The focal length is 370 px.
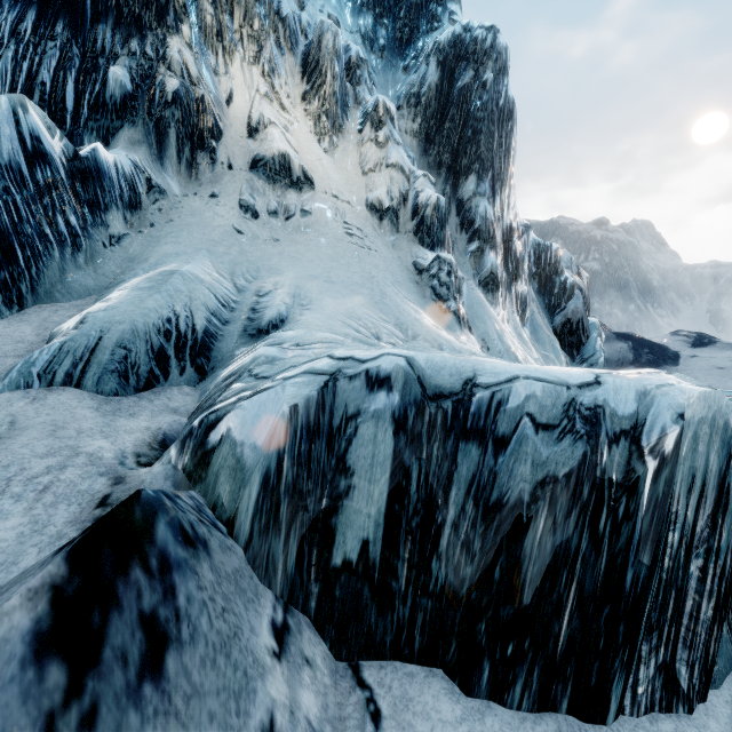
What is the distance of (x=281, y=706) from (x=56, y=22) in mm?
5835

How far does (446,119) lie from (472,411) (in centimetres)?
774

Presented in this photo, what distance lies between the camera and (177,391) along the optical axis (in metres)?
2.13

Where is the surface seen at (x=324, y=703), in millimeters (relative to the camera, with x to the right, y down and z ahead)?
(-134, 1082, 1172)

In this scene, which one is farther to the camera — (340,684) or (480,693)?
(480,693)

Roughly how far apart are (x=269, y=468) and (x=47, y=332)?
1873 millimetres

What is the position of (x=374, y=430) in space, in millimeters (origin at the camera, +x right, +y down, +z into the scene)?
(31, 233, 1317)

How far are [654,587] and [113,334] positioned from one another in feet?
9.34

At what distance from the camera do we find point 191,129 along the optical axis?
4.09 m

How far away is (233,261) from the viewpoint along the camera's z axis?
11.3 feet

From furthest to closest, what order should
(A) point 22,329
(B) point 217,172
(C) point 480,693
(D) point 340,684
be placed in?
(B) point 217,172, (A) point 22,329, (C) point 480,693, (D) point 340,684

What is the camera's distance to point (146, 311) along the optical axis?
88.4 inches

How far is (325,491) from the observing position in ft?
4.27

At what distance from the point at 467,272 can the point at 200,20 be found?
16.2ft

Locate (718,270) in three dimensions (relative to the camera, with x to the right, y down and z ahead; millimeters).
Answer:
(75257, -20369, 78062)

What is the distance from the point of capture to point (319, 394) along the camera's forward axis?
4.05ft

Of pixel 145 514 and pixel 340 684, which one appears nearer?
pixel 145 514

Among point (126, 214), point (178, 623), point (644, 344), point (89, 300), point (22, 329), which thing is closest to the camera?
point (178, 623)

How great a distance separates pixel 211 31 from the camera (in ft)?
15.1

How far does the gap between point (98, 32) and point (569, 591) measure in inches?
238

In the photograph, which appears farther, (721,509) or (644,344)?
(644,344)

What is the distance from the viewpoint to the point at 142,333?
6.97 ft

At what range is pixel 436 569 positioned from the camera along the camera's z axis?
4.63 ft
